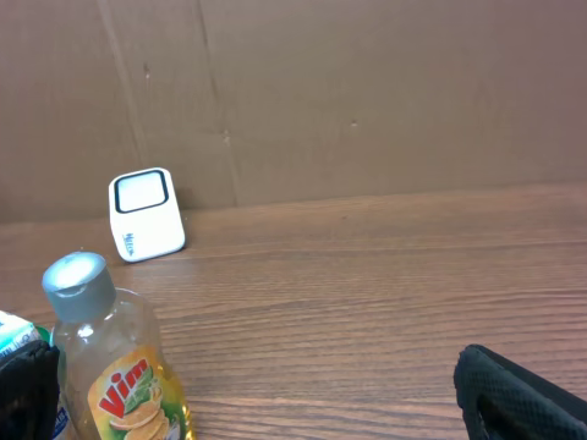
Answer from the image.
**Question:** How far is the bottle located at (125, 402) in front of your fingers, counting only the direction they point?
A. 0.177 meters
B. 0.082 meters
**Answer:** B. 0.082 meters

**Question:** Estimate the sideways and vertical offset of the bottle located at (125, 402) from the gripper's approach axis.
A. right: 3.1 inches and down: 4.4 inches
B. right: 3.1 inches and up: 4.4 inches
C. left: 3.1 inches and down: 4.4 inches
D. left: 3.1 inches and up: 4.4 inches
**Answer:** C. left: 3.1 inches and down: 4.4 inches

